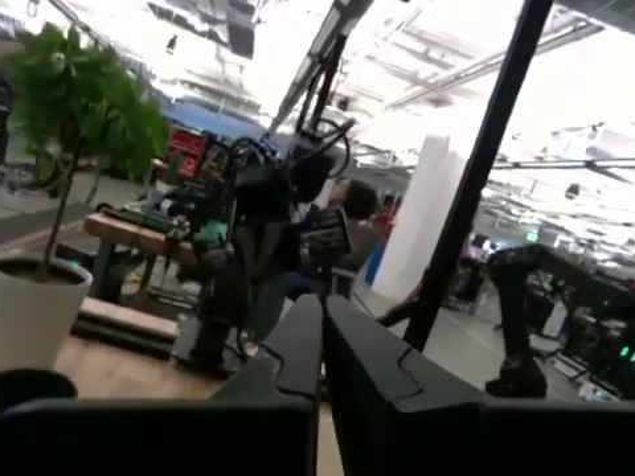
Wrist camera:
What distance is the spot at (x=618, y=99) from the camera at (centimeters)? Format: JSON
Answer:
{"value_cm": 394.7}
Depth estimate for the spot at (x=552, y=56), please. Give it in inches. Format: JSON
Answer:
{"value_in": 141.8}
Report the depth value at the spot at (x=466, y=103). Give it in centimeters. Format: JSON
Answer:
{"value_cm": 507.8}
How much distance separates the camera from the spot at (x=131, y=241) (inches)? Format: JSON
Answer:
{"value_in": 66.2}
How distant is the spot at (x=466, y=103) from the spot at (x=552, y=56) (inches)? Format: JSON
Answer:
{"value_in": 58.7}
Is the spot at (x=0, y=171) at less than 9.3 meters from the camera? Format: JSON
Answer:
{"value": true}
